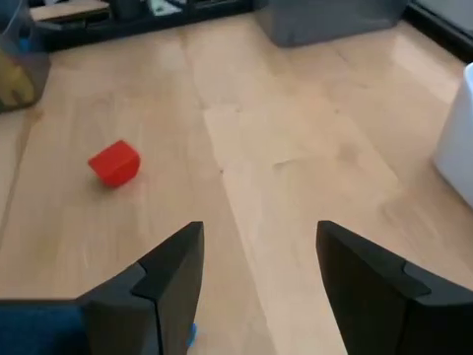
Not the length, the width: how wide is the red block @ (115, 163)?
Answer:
About 37 millimeters.
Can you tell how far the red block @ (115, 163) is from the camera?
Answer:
Estimated at 275 millimeters.
